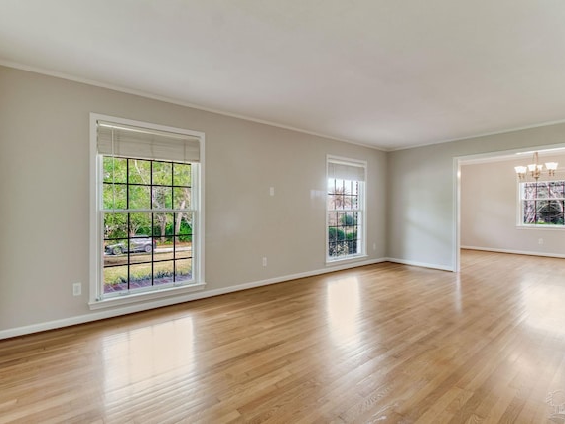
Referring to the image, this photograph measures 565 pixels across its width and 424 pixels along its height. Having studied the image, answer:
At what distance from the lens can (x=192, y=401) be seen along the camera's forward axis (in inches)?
74.3

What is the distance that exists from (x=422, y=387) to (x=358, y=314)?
1405 mm

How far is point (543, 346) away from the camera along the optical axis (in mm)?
2618

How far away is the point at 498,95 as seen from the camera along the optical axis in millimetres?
3493

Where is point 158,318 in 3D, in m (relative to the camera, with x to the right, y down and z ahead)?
(-1.34, 1.15, 3.29)

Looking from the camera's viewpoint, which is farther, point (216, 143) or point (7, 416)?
point (216, 143)

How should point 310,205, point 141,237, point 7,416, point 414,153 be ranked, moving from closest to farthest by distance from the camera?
point 7,416
point 141,237
point 310,205
point 414,153

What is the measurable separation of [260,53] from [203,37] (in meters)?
0.48

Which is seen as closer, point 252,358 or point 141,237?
point 252,358

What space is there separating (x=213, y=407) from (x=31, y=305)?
7.42 ft

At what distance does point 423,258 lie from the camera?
6197 mm

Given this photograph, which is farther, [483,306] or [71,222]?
[483,306]

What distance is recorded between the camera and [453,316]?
337 centimetres

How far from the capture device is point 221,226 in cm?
419

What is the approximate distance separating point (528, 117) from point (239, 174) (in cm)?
424

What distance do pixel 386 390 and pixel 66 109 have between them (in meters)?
3.76

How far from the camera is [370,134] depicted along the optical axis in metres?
5.41

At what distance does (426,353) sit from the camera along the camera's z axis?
8.25 feet

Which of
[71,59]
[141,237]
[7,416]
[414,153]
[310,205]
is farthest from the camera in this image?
[414,153]

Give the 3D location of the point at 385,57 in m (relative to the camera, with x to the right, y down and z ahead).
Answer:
(0.89, -1.33, 2.61)

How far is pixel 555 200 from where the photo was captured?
7439mm

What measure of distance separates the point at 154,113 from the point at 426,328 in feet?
12.5

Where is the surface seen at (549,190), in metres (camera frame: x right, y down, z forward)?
(6.62, -0.54, 7.49)
